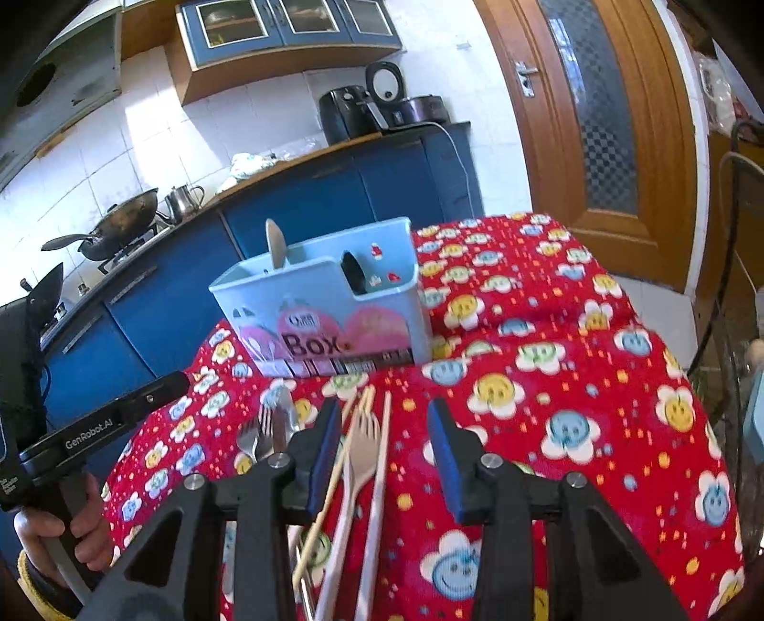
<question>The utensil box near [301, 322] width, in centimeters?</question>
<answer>around 12.8 centimeters</answer>
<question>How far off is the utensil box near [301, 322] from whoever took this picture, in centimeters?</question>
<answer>around 23.5 centimeters</answer>
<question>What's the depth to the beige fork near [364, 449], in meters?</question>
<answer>around 0.178 meters</answer>
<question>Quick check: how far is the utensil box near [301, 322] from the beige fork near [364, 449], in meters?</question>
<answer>around 0.115 meters</answer>
